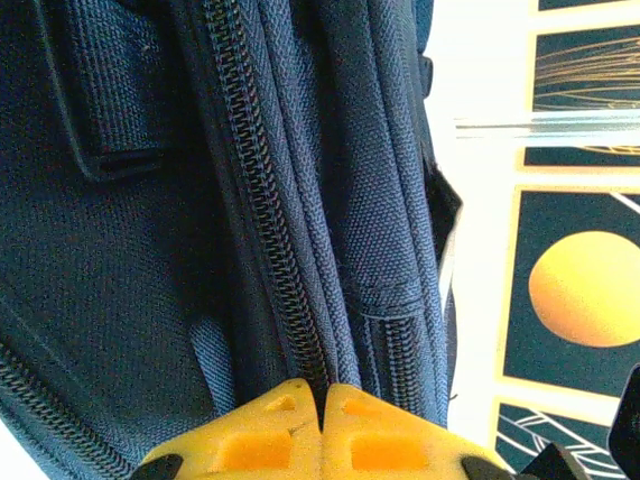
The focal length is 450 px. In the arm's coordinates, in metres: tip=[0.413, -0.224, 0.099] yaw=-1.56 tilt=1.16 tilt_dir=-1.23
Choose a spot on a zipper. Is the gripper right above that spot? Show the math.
Zipper: pixel (2, 370)
Going straight down, the gripper lands at: (190, 378)
Offset right in the image ~ -0.032 m
Offset up in the image ~ 0.011 m
Image right, in the arm's axes = (cos(yaw), sin(yaw)) = (cos(-1.56), sin(-1.56)) = (0.011, -1.000)
Image up, in the arm's axes = (-sin(yaw), cos(yaw)) = (1.000, 0.011)
Move = offset right * image right + offset up * image up = -0.032 * (0.011, -1.000) + 0.011 * (1.000, 0.011) = (0.011, 0.032) m
Goal = tip + move = (0.413, -0.224) + (0.011, 0.032) = (0.424, -0.192) m
Length of the move = sqrt(0.011**2 + 0.032**2) = 0.034 m
Lined up (within 0.02 m)? 0.034 >= 0.02, so no
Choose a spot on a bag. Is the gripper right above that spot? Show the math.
Bag: pixel (198, 183)
Going straight down, the gripper lands at: (190, 378)
Offset right in the image ~ 0.006 m
Offset up in the image ~ 0.047 m
Image right, in the arm's axes = (cos(yaw), sin(yaw)) = (cos(-1.56), sin(-1.56)) = (0.011, -1.000)
Image up, in the arm's axes = (-sin(yaw), cos(yaw)) = (1.000, 0.011)
Move = offset right * image right + offset up * image up = 0.006 * (0.011, -1.000) + 0.047 * (1.000, 0.011) = (0.047, -0.005) m
Goal = tip + move = (0.413, -0.224) + (0.047, -0.005) = (0.460, -0.229) m
Length of the move = sqrt(0.047**2 + (-0.005)**2) = 0.047 m
Lined up (within 0.02 m)? 0.047 >= 0.02, so no
